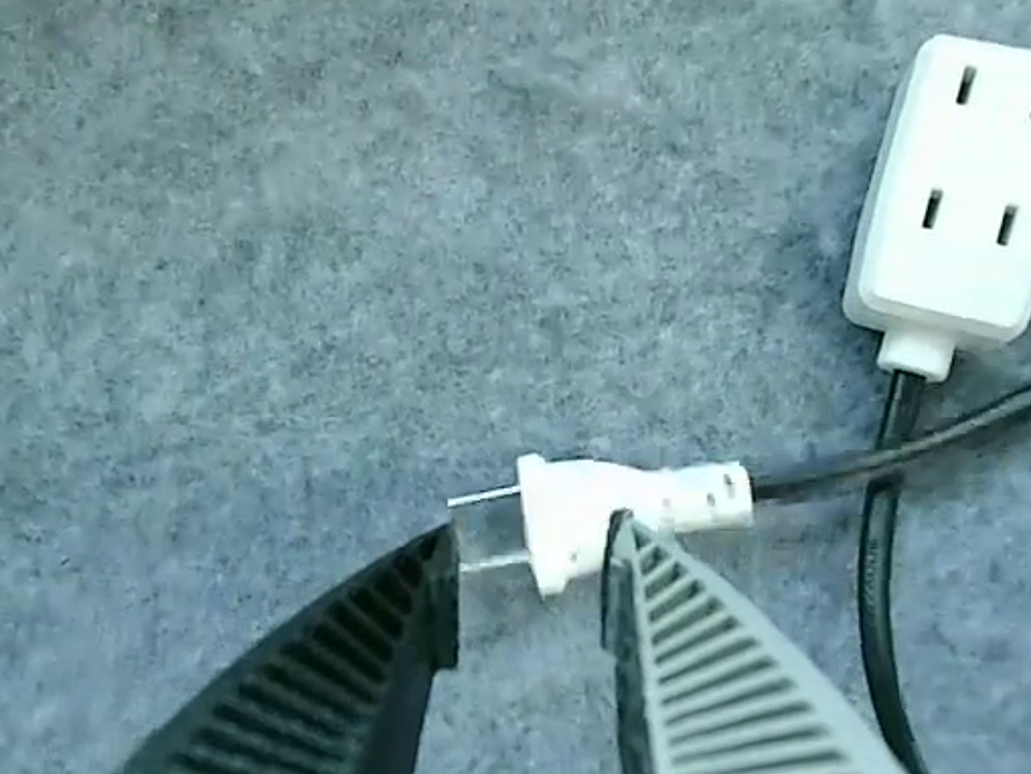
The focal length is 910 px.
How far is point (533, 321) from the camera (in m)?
0.180
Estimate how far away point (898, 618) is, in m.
0.167
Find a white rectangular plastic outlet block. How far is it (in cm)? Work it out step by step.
Location: (971, 185)
Edge pixels: (921, 377), (1008, 46)
Apparent span = √((1008 - 921)² + (377 - 46)²) = 342 px
Real span ≈ 5.7 cm
Depth = focal length × real span / apparent span = 910 × 5.7 / 342 = 15.2 cm
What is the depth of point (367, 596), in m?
0.113
